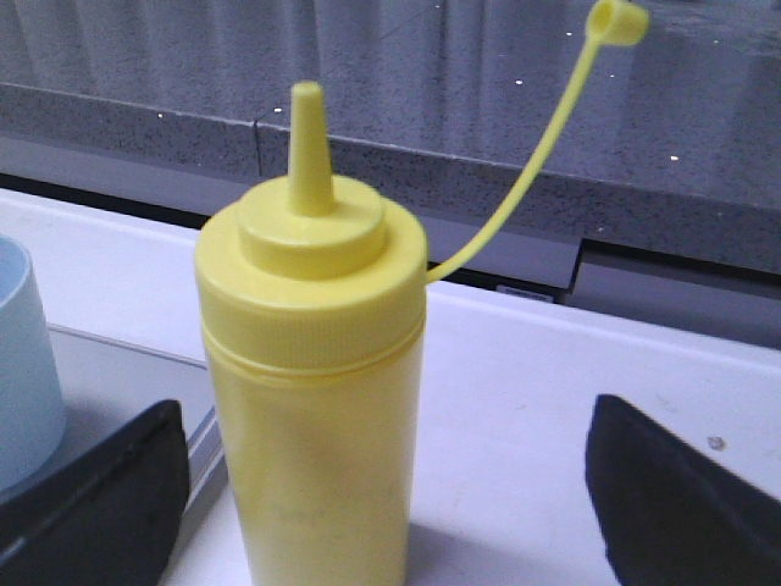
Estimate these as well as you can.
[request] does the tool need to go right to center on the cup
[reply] Nope
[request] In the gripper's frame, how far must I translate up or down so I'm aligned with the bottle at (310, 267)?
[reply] Up: 2.5 centimetres
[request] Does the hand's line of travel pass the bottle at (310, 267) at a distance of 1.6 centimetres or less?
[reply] Nope
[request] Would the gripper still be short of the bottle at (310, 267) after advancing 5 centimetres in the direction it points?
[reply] Nope
